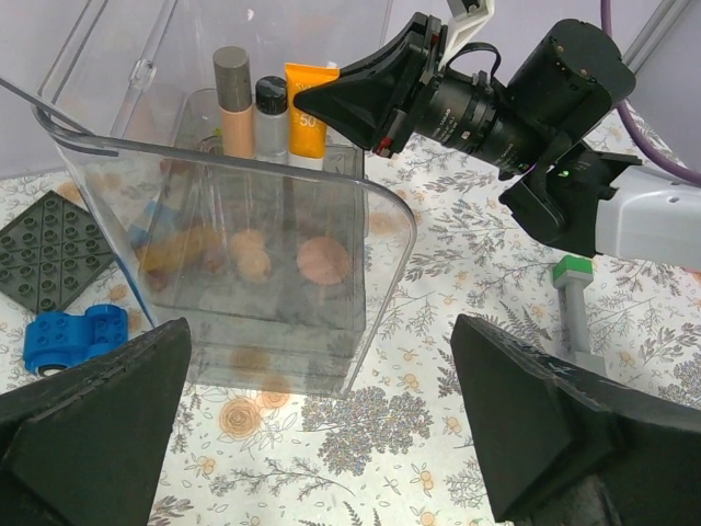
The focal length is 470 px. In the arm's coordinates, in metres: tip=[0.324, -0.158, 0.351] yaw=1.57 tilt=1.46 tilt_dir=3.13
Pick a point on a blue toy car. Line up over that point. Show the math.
Blue toy car: pixel (68, 339)
Where the gripper would land: (289, 491)
Gap right in the picture ≈ -0.219 m
Gap up in the picture ≈ 0.125 m
Picture right, in the arm's axes = (cos(yaw), sin(yaw)) = (cos(1.57), sin(1.57)) = (0.001, 1.000)
Picture up, in the arm's axes = (-sin(yaw), cos(yaw)) = (-1.000, 0.001)
Move = gap right × picture right + gap up × picture up = -0.219 × (0.001, 1.000) + 0.125 × (-1.000, 0.001) = (-0.125, -0.219) m
Goal = tip + move = (0.324, -0.158) + (-0.125, -0.219) = (0.199, -0.377) m
Length of the move = √((-0.125)² + (-0.219)²) = 0.252 m
Lined up already (within 0.02 m)? 0.252 ≥ 0.02, so no
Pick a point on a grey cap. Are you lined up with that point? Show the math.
Grey cap: pixel (230, 57)
Where the gripper would land: (289, 491)
Gap right in the picture ≈ -0.069 m
Gap up in the picture ≈ 0.297 m
Picture right, in the arm's axes = (cos(yaw), sin(yaw)) = (cos(1.57), sin(1.57)) = (0.001, 1.000)
Picture up, in the arm's axes = (-sin(yaw), cos(yaw)) = (-1.000, 0.001)
Move = gap right × picture right + gap up × picture up = -0.069 × (0.001, 1.000) + 0.297 × (-1.000, 0.001) = (-0.297, -0.069) m
Goal = tip + move = (0.324, -0.158) + (-0.297, -0.069) = (0.027, -0.227) m
Length of the move = √((-0.297)² + (-0.069)²) = 0.305 m
Lined up (within 0.02 m)? 0.305 ≥ 0.02, so no
